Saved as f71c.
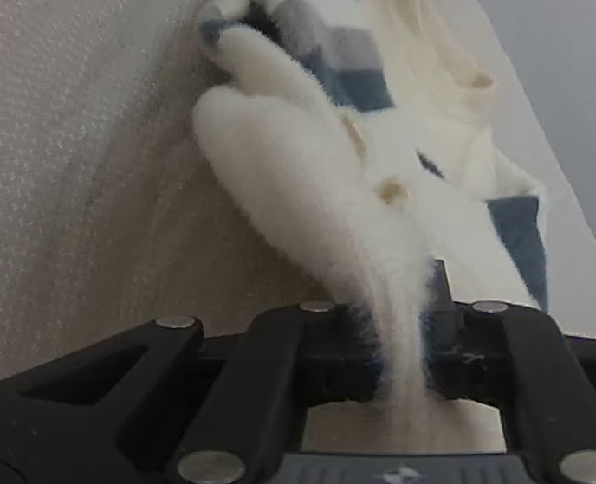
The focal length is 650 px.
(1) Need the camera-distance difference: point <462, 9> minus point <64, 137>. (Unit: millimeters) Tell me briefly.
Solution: 598 millimetres farther.
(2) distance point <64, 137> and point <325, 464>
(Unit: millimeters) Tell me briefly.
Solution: Best guess: 283 millimetres.
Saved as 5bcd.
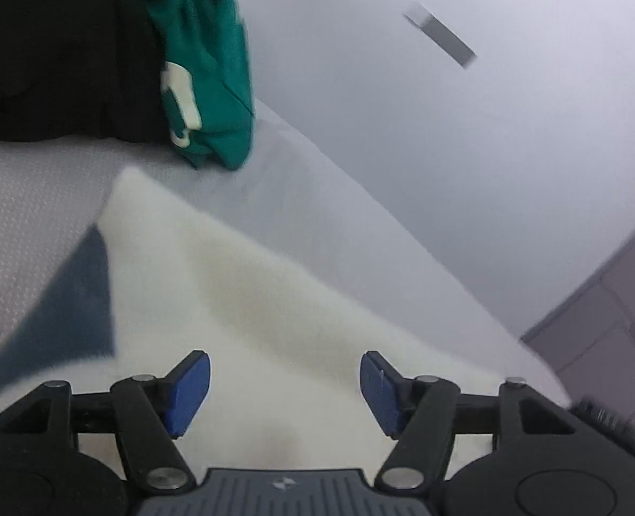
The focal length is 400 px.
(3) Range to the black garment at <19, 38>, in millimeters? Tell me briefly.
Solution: About 192 millimetres from the camera.
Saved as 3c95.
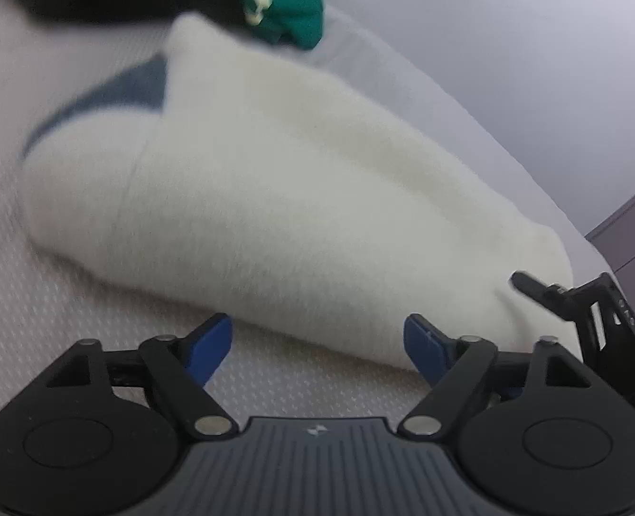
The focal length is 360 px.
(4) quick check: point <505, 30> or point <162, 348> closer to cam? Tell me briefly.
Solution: Point <162, 348>, by the look of it.
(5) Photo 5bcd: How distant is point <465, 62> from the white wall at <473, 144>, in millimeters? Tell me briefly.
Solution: Approximately 341 millimetres.
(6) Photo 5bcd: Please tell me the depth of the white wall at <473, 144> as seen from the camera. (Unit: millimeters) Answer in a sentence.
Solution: The white wall at <473, 144> sits about 1518 millimetres away.
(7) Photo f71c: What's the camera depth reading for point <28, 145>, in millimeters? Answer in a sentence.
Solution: It's 295 millimetres away.
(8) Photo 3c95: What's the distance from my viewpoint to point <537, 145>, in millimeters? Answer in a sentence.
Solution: Point <537, 145> sits about 1366 millimetres away.
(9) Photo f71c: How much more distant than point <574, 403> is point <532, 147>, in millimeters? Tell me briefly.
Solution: Close to 873 millimetres.
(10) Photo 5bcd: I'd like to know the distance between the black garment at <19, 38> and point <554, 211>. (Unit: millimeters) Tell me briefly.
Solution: About 1855 millimetres apart.
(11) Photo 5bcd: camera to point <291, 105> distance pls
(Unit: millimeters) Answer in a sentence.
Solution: I'd estimate 1572 millimetres.
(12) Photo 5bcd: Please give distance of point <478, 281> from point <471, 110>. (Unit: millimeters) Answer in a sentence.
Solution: It's about 757 millimetres.
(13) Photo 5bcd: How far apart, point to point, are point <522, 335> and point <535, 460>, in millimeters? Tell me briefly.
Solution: Estimated: 2029 millimetres.
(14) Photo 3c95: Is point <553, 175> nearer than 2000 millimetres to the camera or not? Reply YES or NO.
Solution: YES
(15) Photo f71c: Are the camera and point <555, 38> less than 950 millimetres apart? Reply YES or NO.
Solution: NO
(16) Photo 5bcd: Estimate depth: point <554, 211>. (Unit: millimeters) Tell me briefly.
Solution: 1547 millimetres or so.
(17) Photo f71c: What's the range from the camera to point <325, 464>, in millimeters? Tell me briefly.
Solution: Roughly 69 millimetres.
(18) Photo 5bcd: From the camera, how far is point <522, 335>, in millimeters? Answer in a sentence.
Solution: I'd estimate 1795 millimetres.
